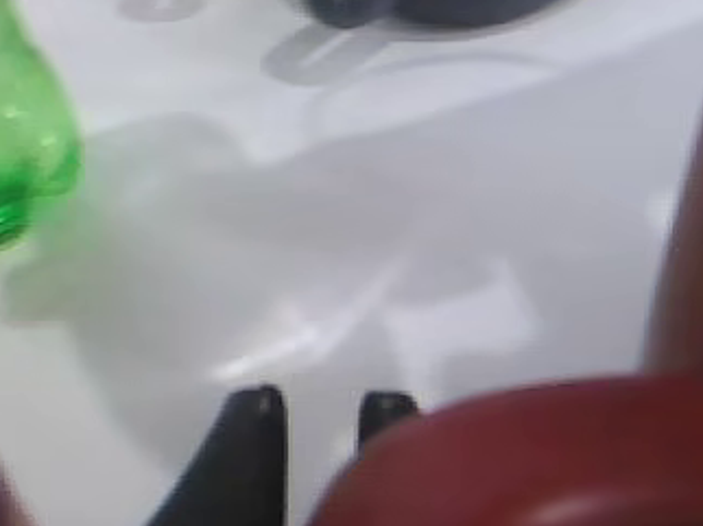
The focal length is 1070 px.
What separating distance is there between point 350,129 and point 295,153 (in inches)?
0.72

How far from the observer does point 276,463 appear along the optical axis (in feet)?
0.330

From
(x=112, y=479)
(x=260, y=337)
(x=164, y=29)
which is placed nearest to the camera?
(x=112, y=479)

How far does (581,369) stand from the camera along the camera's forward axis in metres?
0.232

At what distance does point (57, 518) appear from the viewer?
0.224m

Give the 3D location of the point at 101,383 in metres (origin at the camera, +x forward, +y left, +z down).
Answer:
(0.252, 0.059, 0.028)

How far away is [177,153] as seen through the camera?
323 millimetres

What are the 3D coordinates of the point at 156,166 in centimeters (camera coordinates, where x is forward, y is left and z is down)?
(31.8, 5.9, -2.9)

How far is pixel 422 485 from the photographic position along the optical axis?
0.071 metres

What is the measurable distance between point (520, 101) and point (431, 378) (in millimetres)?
111

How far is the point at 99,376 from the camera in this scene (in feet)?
0.831

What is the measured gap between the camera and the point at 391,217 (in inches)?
11.10

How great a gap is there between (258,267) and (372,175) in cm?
4.5

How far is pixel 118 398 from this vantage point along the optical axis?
0.811 ft

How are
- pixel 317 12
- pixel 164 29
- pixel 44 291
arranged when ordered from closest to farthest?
pixel 44 291
pixel 317 12
pixel 164 29

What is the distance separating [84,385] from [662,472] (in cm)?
20.0

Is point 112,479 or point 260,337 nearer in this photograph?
point 112,479

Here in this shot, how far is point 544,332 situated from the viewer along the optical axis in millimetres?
241

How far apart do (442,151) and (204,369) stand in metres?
0.097

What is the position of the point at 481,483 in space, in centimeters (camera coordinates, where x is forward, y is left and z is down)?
(7.0, -0.8, 1.4)

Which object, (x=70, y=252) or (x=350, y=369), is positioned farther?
(x=70, y=252)
